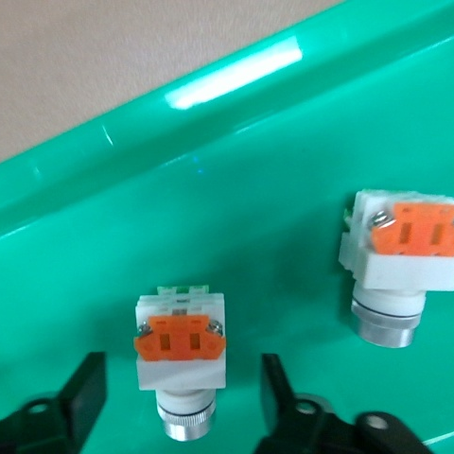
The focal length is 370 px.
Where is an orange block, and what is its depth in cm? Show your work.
Pixel: (423, 229)
Edges: (421, 202), (421, 255)
Apparent size = 255 − 202 = 53 px
Actual size ≈ 2.0 cm
Depth = focal length × actual size ÷ apparent size = 370 × 2.0 ÷ 53 = 14.0 cm
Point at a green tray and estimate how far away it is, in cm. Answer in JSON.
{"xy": [218, 180], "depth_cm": 15.2}
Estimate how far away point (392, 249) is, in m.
0.134
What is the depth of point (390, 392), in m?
0.182
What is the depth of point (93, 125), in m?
0.119
